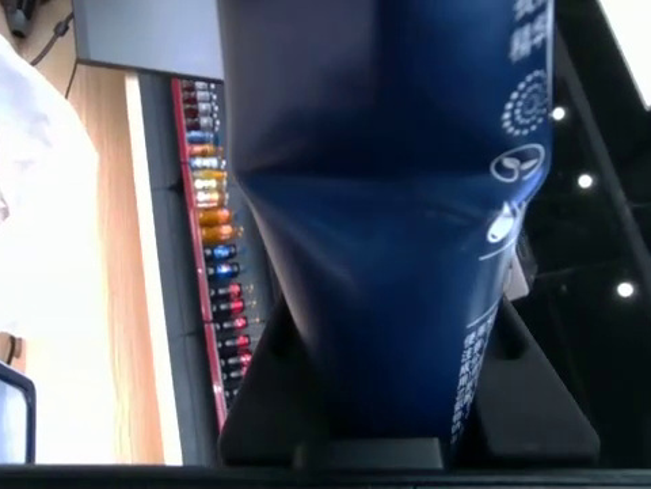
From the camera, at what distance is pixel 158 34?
27.36 inches

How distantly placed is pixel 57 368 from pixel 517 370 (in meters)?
0.68

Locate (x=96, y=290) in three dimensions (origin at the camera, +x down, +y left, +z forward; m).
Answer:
(0.066, 0.331, 0.662)

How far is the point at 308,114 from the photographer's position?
4.7 cm

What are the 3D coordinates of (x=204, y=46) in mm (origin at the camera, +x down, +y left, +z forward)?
(-322, 197, 733)

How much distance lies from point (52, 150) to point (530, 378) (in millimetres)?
565

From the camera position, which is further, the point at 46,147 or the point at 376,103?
the point at 46,147

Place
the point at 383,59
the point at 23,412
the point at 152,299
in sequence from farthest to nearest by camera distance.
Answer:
the point at 152,299, the point at 23,412, the point at 383,59

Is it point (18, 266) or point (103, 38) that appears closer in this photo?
point (18, 266)

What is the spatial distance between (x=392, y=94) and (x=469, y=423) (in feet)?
0.18

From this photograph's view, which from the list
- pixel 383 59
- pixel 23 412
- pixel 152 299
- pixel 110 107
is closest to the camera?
pixel 383 59

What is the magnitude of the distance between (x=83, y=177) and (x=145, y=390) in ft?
1.00

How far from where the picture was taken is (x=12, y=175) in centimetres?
51.0

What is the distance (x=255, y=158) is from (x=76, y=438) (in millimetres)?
682

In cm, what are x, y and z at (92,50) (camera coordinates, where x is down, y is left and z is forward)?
(-27.3, 32.7, 64.0)

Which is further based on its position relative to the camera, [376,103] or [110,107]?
[110,107]

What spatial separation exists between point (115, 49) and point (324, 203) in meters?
0.73

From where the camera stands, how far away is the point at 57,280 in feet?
1.64

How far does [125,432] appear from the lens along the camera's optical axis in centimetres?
61.3

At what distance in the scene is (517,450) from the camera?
0.07 meters

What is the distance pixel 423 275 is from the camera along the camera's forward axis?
0.173 ft

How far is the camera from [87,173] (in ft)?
1.73

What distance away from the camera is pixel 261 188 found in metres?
0.05
